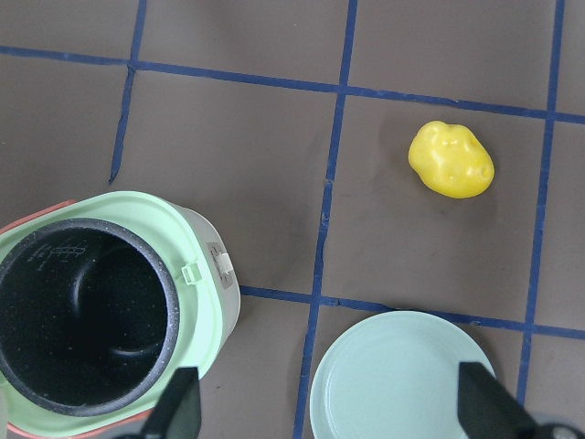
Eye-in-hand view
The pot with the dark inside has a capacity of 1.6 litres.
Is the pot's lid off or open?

Yes, the inside of the pot can be seen.

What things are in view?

Rice cooker-like pot, plate, yellow lumpy object, gripper fingers

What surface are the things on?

They are on a flat grey-brown surface marked with a grid of dark blue lines.

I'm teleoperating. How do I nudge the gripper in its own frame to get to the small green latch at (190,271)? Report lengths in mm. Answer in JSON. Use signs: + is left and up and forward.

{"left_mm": 91, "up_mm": 5, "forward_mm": 159}

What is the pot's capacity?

1.6 litres

